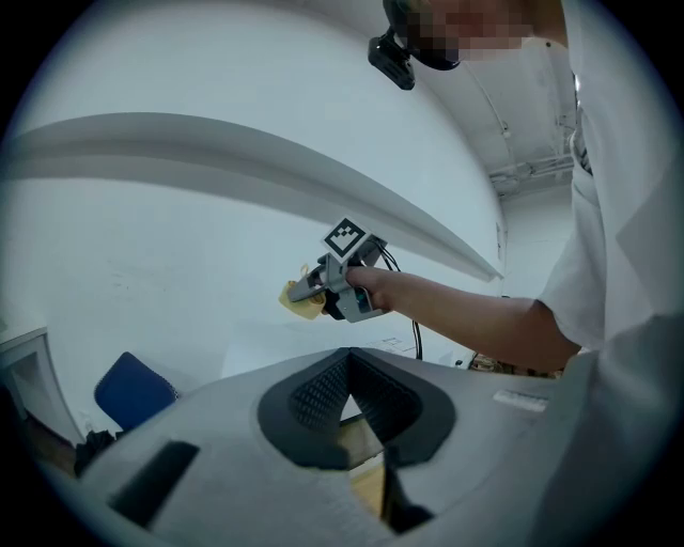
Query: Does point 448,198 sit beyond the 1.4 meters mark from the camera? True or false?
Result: False.
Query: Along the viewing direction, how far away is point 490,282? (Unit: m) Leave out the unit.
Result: 1.945
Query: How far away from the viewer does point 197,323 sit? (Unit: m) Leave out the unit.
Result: 0.386
